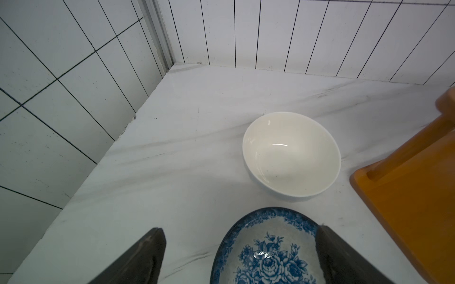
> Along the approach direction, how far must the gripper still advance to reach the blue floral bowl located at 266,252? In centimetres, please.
4.3 cm.
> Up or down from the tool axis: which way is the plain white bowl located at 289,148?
Down.
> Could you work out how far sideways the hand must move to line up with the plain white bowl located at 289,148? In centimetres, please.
Right by 8.4 cm.
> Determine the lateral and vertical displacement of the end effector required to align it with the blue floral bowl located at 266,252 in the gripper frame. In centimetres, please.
Right by 3.4 cm, down by 9.2 cm.
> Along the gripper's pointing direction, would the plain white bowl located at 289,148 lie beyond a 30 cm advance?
No.
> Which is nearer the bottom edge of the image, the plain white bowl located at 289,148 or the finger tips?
The finger tips.
